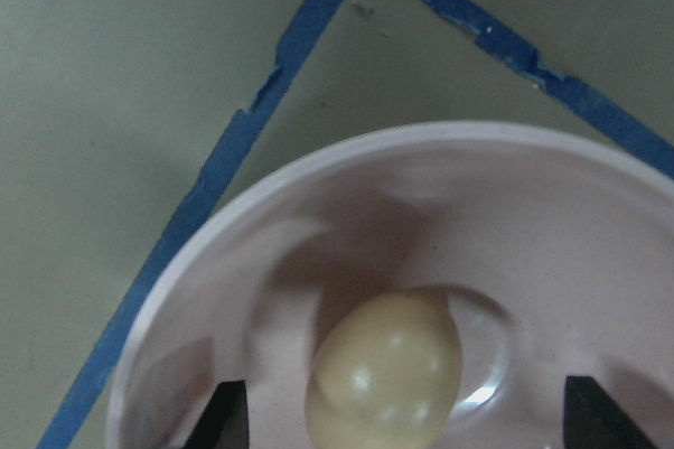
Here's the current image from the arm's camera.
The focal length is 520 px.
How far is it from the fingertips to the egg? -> 0.019 m
